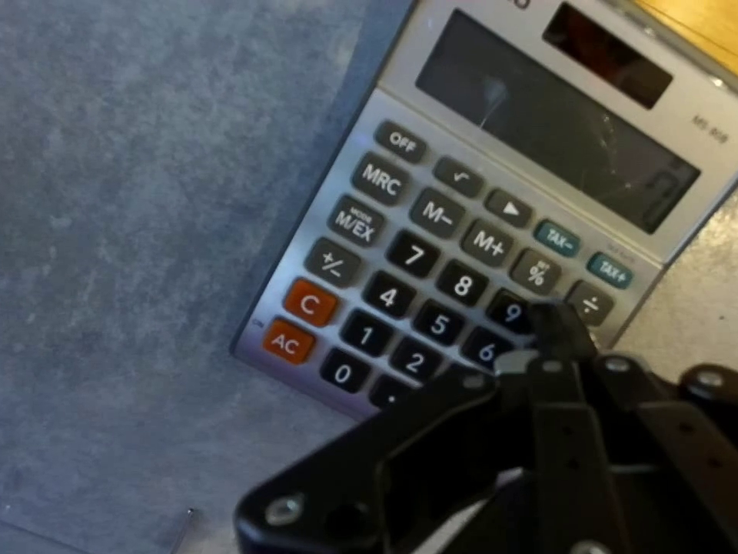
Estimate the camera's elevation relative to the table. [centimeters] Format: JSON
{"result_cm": 18.1}
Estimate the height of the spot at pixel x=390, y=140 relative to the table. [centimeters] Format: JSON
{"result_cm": 1.6}
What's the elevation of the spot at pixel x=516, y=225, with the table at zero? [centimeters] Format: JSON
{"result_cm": 1.6}
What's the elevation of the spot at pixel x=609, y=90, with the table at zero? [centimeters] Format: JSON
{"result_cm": 2.0}
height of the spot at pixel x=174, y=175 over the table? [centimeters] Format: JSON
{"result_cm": 0.0}
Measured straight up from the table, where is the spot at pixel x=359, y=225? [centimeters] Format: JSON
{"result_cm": 1.5}
